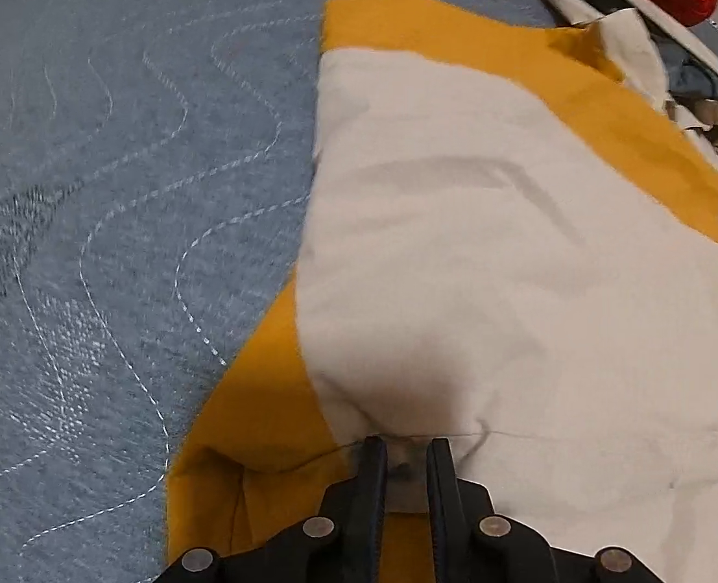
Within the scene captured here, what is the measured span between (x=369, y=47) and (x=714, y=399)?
24.3cm

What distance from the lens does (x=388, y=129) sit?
0.146m

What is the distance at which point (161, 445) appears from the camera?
127mm

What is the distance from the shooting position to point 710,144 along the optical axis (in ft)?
0.800

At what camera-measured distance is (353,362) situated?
0.121 meters

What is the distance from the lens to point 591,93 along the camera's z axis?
177 millimetres

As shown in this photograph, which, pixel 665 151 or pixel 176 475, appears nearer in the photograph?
pixel 176 475

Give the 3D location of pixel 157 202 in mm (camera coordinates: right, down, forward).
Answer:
(-90, -42, 161)

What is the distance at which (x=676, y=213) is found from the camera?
6.98 inches

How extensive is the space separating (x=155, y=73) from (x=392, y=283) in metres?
0.200

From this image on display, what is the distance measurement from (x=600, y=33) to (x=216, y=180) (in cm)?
25.1

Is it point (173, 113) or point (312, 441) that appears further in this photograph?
point (173, 113)

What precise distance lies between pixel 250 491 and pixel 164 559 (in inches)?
2.11

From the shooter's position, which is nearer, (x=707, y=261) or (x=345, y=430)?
(x=345, y=430)

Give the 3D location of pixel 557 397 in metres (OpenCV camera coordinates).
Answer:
(0.069, 0.036, 0.124)

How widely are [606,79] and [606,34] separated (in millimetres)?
50

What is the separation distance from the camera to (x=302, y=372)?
0.122 m

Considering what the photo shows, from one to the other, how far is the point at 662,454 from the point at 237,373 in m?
0.175

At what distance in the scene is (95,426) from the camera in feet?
0.412

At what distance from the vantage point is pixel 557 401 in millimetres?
123

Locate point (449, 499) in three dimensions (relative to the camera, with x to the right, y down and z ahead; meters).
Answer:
(0.020, 0.047, 0.081)
